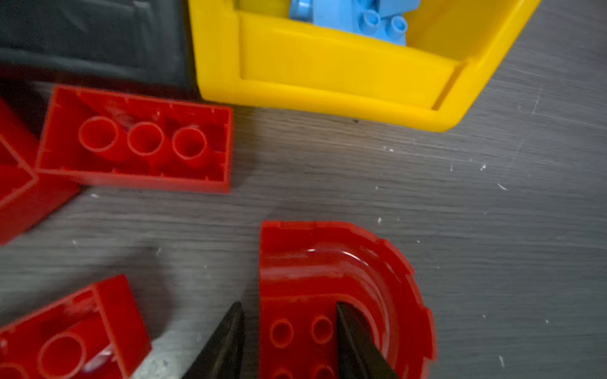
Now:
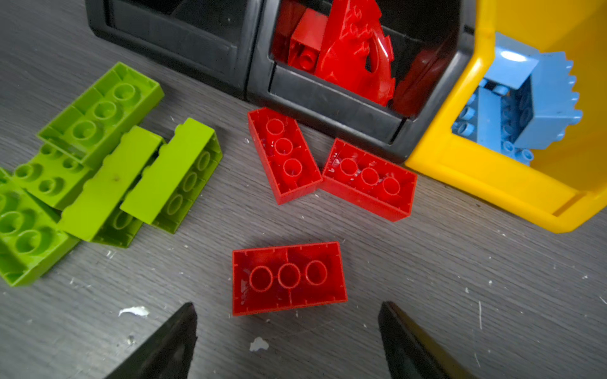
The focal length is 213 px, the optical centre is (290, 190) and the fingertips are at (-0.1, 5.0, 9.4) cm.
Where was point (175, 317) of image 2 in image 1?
out of view
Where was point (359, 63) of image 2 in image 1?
out of view
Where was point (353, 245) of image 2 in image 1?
[176, 252]
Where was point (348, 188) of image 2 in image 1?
[103, 176]
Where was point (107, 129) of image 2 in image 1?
out of view
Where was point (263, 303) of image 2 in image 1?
out of view
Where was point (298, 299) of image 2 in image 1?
out of view
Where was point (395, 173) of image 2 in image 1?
[194, 117]
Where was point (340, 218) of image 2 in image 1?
[145, 217]
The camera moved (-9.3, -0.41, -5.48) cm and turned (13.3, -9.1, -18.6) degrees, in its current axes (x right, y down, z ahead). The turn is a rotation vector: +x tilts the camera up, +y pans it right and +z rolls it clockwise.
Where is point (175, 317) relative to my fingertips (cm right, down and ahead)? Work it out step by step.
In image 1: out of view, so can't triangulate
Estimated depth ≈ 7.7 cm
Right of the camera ≈ -4.2 cm
Down from the camera ≈ 4.3 cm
Offset = (right, down, depth) - fingertips = (-4.2, 4.3, 7.7) - (-0.1, 5.0, 9.4) = (-4.1, -0.7, -1.7) cm
Between the fingers? maybe
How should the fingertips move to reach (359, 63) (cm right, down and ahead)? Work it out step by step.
In image 1: out of view, so can't triangulate
Estimated depth ≈ 16.2 cm
Right of the camera ≈ 5.3 cm
Down from the camera ≈ -9.1 cm
Offset = (right, down, depth) - fingertips = (5.3, -9.1, 16.2) - (-0.1, 5.0, 9.4) = (5.4, -14.1, 6.8) cm
Between the fingers? no
